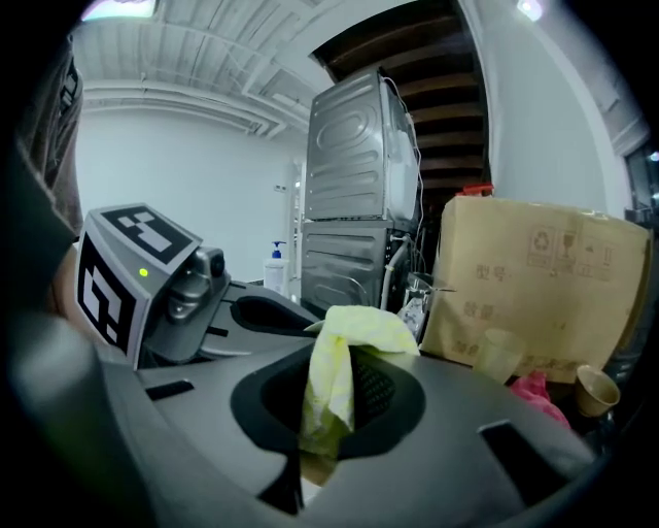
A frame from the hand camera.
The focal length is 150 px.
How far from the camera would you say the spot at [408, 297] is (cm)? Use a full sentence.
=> The spot at [408, 297] sits 24.7 cm from the camera.
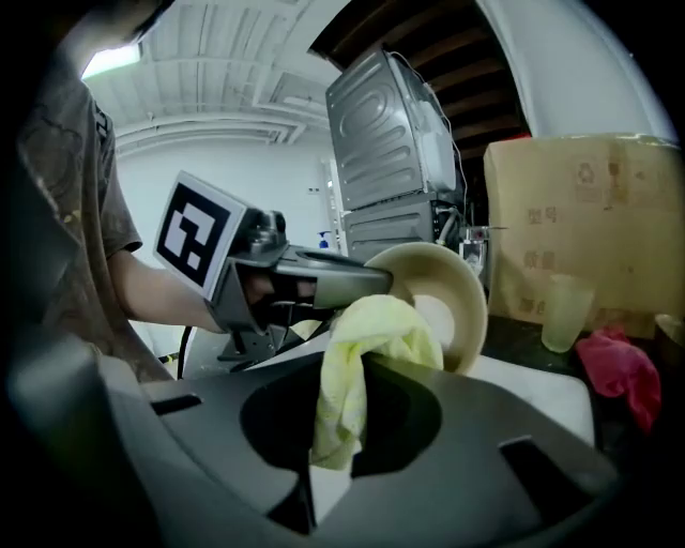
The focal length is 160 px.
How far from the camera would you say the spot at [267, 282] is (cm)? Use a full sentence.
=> The spot at [267, 282] sits 10.9 cm from the camera.
